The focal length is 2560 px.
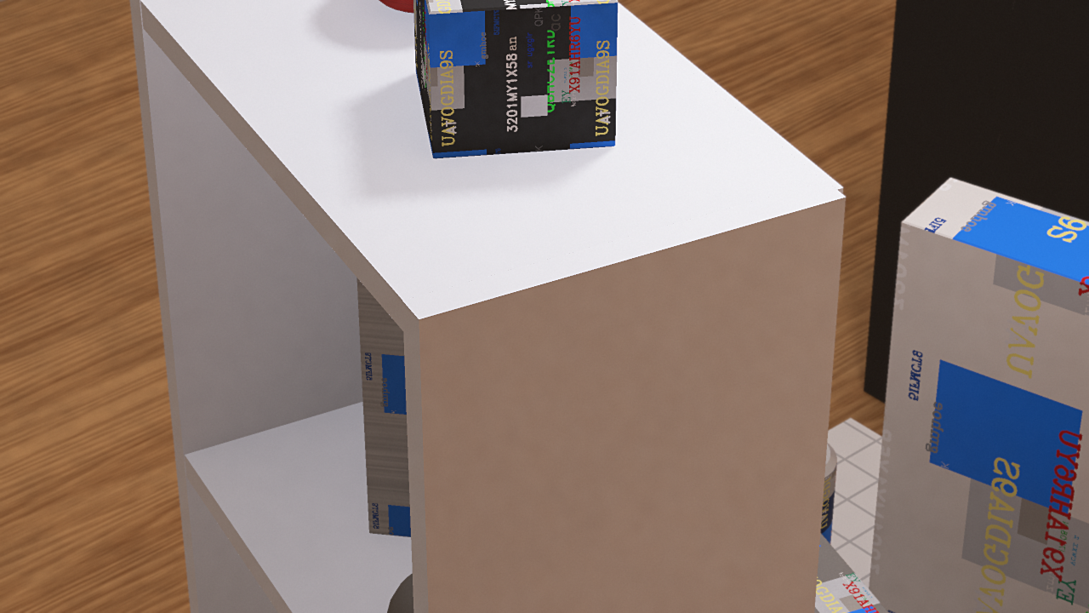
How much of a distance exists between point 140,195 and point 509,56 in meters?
2.621

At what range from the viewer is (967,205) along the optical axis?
1.385m

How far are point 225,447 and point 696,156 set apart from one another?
0.362 meters

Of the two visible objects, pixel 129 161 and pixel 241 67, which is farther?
pixel 129 161

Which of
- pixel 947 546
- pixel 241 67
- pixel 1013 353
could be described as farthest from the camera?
pixel 947 546

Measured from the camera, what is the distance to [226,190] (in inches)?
47.44

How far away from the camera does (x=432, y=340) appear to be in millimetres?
929

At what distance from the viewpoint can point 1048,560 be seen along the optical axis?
142.2 cm

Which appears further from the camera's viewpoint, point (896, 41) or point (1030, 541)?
point (896, 41)

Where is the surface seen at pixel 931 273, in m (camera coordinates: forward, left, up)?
(1.377, -0.208, 0.018)

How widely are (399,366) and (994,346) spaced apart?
0.374m

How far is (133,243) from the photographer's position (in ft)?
11.326

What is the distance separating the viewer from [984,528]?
4.718ft

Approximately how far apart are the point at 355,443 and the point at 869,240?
224.9 centimetres

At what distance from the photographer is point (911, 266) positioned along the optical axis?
1382 millimetres

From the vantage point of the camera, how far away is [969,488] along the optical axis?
1431 mm

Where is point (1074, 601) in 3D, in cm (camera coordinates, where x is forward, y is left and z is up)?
(142.5, -29.5, -16.4)
